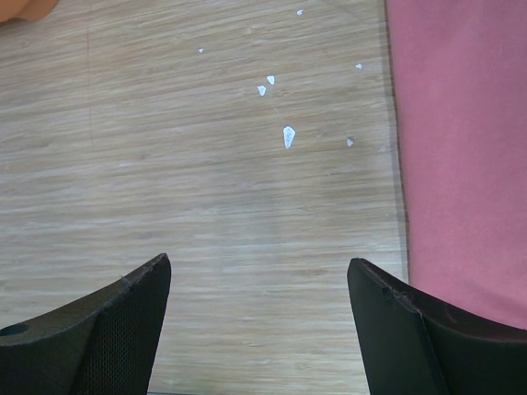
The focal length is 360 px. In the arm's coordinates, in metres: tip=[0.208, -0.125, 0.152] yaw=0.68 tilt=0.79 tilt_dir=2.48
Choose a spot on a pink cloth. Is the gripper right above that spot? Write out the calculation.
Pink cloth: pixel (478, 63)
Where the gripper would land: (303, 226)
Offset right in the picture ≈ 0.117 m
Offset up in the picture ≈ 0.115 m
Picture right, in the arm's axes = (cos(yaw), sin(yaw)) = (cos(0.68), sin(0.68)) = (0.778, 0.629)
Picture up, in the arm's axes = (-sin(yaw), cos(yaw)) = (-0.629, 0.778)
Move = offset right * picture right + offset up * picture up = 0.117 * (0.778, 0.629) + 0.115 * (-0.629, 0.778) = (0.019, 0.163) m
Goal = tip + move = (0.208, -0.125) + (0.019, 0.163) = (0.227, 0.038) m
Length of the move = sqrt(0.019^2 + 0.163^2) = 0.164 m
Lined up (within 0.02 m)? 0.164 >= 0.02, so no
